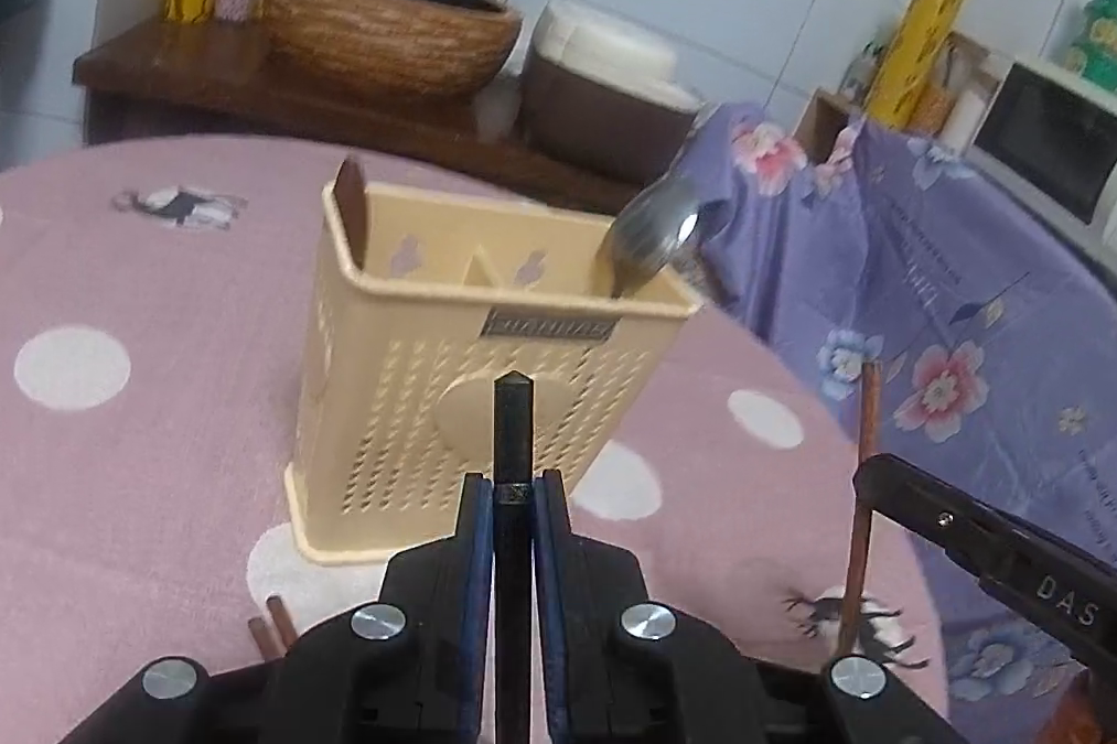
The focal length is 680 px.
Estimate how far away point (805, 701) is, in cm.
6.7
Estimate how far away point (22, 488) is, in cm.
24.6
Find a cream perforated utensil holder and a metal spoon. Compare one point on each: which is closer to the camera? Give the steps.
Cream perforated utensil holder: pixel (459, 293), depth: about 21.5 cm
Metal spoon: pixel (655, 224), depth: about 29.4 cm
Depths: 21.5 < 29.4
Answer: cream perforated utensil holder
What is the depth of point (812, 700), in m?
0.066
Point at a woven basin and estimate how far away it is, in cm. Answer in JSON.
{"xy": [361, 24], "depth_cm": 76.3}
